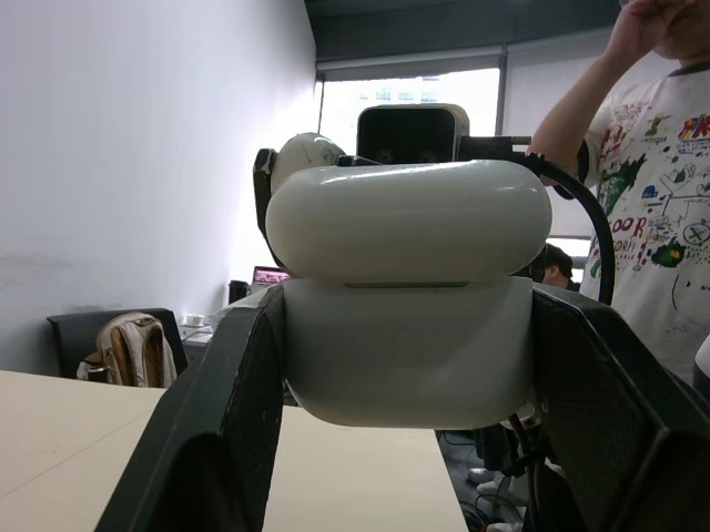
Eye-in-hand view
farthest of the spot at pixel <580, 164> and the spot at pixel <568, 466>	The spot at pixel <580, 164>.
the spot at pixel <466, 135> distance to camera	189 millimeters.
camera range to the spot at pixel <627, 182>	686 millimeters.
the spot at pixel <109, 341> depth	1015 millimeters.
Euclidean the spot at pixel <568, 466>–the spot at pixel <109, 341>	1121 millimeters.
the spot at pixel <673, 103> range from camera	645 millimeters.
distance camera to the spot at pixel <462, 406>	84 millimeters.
